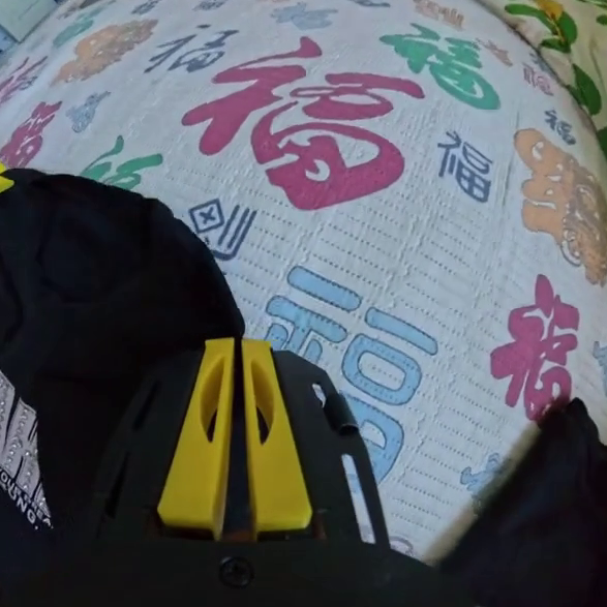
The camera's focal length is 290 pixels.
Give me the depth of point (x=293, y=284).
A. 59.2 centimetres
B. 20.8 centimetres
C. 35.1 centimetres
B. 20.8 centimetres
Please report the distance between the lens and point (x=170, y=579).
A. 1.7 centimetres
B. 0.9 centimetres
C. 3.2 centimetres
C. 3.2 centimetres
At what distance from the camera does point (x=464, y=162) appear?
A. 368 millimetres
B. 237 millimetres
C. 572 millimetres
B. 237 millimetres
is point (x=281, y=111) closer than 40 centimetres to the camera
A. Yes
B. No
A. Yes
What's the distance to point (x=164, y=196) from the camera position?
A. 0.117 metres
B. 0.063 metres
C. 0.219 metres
C. 0.219 metres
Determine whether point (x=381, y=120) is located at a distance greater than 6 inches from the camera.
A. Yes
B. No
A. Yes
